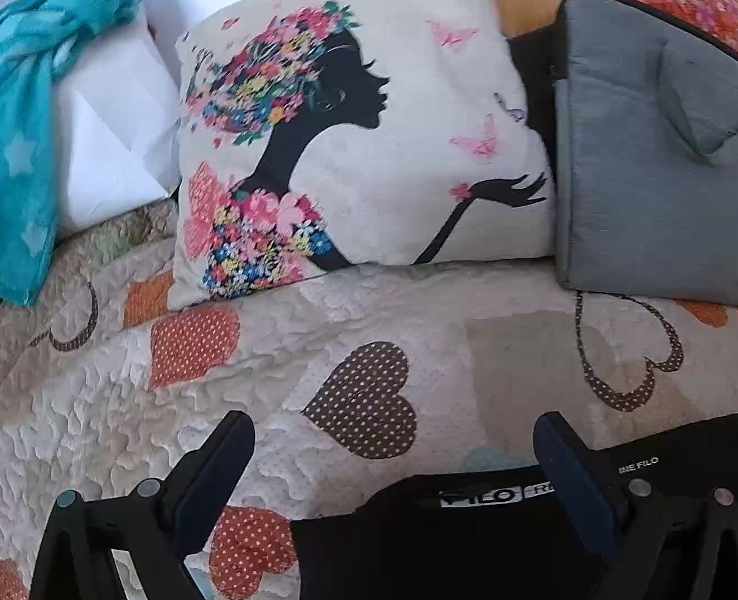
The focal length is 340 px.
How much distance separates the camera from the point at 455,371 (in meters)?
0.21

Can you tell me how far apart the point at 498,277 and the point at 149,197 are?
43.6 cm

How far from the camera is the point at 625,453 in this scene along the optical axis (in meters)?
0.14

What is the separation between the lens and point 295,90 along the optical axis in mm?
224

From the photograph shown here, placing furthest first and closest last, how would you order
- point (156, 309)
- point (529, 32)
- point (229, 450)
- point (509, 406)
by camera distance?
point (156, 309), point (529, 32), point (509, 406), point (229, 450)

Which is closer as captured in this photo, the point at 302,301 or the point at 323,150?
the point at 323,150

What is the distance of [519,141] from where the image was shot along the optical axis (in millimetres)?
228

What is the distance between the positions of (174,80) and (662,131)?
578mm

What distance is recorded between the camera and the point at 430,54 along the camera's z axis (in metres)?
0.21

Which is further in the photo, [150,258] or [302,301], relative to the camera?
[150,258]

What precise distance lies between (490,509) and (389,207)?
0.21 meters

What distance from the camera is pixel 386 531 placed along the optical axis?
5.39 inches

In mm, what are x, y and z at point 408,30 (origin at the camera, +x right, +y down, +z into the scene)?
(26, -213, 208)

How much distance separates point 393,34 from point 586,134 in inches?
6.68

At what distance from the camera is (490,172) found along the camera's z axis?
23.0cm

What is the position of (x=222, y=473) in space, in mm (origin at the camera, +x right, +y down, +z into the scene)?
(-43, 49, 83)

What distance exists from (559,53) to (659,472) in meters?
0.31

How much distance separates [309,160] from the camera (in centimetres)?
23.6

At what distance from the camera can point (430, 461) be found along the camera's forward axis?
0.18 meters

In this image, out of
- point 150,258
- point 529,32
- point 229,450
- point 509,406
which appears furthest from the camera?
point 150,258

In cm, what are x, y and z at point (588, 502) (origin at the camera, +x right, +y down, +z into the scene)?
(5.4, 5.0, 6.1)

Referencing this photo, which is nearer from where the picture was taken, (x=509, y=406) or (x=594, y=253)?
(x=509, y=406)

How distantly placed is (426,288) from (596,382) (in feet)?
0.48
